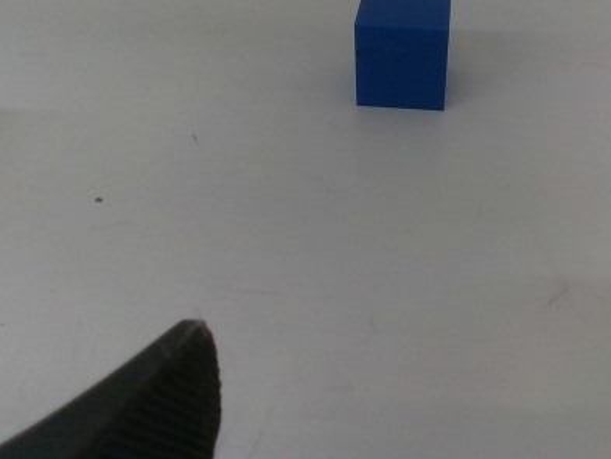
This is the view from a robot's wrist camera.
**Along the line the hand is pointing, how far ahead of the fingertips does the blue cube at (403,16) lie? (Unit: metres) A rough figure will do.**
0.30

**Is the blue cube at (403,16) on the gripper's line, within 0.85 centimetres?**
no

